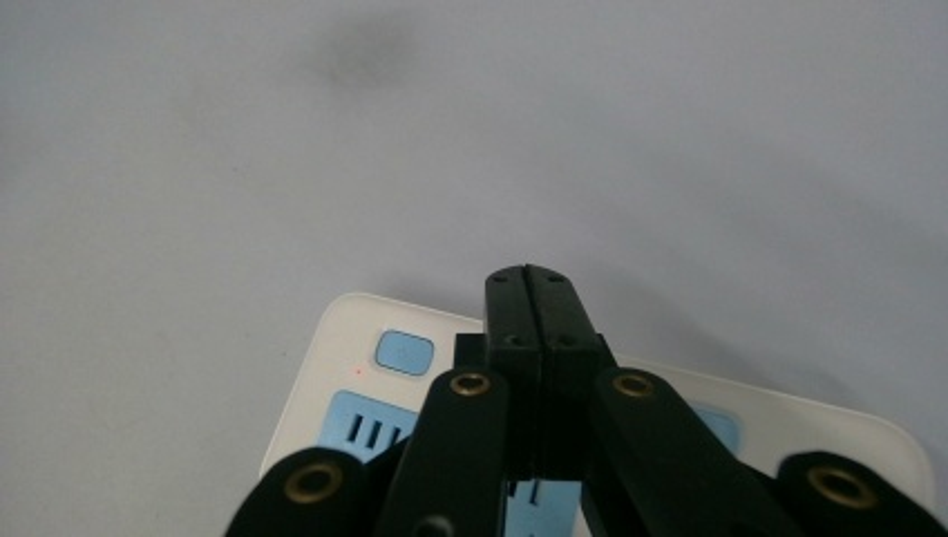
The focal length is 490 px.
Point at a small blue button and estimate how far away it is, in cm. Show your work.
Pixel: (405, 352)
Edges: (399, 369), (410, 333)
Span in pixels = sqrt((410 - 399)**2 + (369 - 333)**2) = 38 px
Physical span ~ 1.1 cm
Distance from the camera = focal length * physical span / span in pixels = 490 * 1.1 / 38 = 14.2 cm
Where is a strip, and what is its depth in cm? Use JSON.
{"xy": [334, 359], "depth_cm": 14.9}
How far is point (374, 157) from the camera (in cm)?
21.0
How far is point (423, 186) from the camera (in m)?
0.20
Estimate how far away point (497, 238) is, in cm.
18.3
